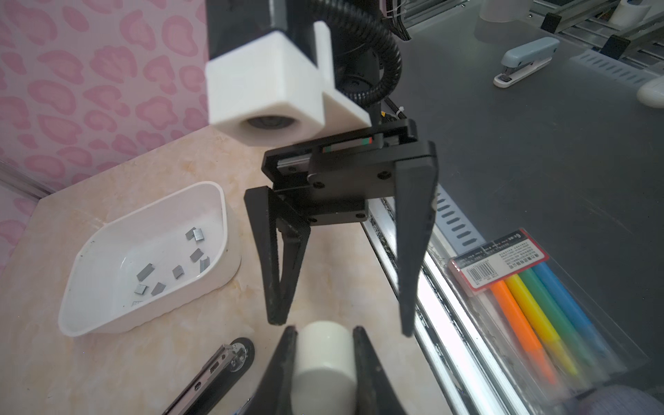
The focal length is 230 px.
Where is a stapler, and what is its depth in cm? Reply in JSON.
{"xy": [524, 59], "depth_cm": 38.9}
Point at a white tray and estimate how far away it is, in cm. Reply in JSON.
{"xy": [141, 239], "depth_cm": 41.4}
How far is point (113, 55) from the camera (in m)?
0.491
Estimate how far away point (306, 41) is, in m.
0.074
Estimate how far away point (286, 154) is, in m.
0.154
